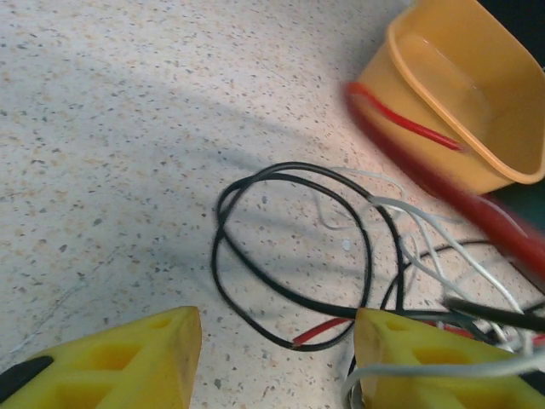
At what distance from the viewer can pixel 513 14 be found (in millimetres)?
492

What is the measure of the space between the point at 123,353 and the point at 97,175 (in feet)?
0.412

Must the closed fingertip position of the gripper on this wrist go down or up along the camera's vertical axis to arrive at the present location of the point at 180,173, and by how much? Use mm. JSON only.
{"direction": "up", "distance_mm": 52}

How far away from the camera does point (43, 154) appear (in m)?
0.164

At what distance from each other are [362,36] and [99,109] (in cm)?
28.7

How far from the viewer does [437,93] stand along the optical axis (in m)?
0.367

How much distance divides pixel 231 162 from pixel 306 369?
0.420 ft

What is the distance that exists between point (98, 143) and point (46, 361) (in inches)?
5.60

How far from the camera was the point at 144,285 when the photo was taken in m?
0.159

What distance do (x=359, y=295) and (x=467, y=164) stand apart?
0.124m

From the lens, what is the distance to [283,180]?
222mm

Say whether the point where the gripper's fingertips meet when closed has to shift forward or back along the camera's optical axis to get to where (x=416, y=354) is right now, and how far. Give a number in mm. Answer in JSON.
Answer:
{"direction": "back", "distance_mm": 24}

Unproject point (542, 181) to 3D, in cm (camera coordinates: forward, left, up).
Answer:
(25.4, -20.9, 1.7)

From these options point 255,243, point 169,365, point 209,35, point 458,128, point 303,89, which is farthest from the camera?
point 303,89

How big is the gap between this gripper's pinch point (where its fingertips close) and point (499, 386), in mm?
53

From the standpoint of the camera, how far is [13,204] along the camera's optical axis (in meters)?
0.150

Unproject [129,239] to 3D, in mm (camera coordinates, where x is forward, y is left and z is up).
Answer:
(165, 72, -17)

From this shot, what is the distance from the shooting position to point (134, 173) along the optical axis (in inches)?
7.11

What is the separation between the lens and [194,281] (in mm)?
170

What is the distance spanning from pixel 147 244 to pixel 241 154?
0.084 m

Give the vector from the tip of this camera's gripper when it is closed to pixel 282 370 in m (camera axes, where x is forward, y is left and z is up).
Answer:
(0.077, -0.004, -0.051)

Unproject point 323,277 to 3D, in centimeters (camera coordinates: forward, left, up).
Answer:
(20.4, -3.1, -4.5)

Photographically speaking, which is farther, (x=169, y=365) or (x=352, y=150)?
(x=352, y=150)

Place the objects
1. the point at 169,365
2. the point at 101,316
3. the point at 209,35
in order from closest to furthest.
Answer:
1. the point at 169,365
2. the point at 101,316
3. the point at 209,35

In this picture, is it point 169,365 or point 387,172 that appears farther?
point 387,172

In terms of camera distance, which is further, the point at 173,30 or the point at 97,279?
the point at 173,30

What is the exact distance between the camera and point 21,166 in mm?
158
